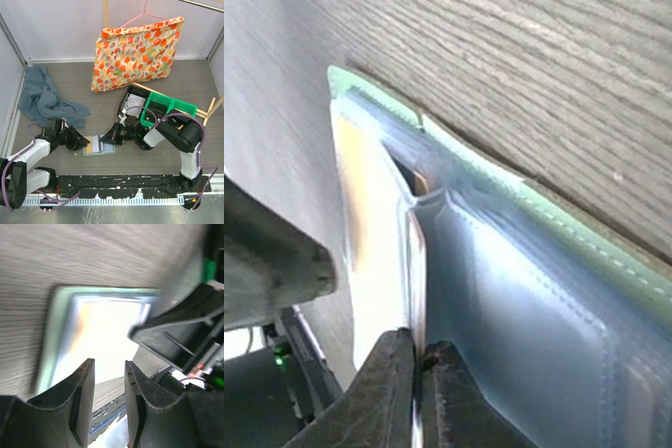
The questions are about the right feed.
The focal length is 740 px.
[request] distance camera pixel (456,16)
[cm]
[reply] 14.3 centimeters
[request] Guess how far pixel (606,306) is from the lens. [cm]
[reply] 10.8 centimeters
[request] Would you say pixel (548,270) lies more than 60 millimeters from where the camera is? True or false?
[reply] true
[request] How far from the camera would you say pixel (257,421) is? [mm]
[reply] 395 millimeters
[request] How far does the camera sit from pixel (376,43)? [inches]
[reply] 7.4 inches
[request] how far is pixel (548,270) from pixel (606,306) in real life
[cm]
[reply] 1.3 centimeters
